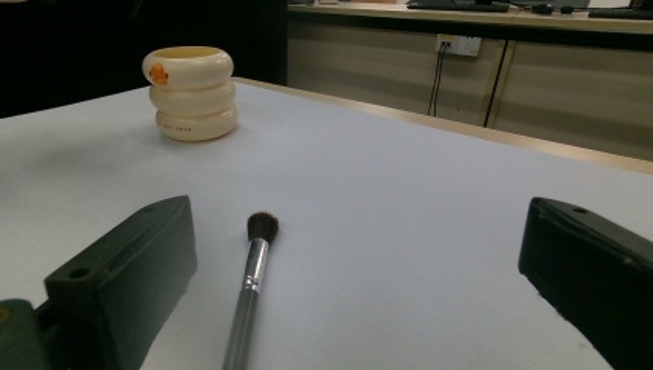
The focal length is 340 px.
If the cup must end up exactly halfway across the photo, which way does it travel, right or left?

right

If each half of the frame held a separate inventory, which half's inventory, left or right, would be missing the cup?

right

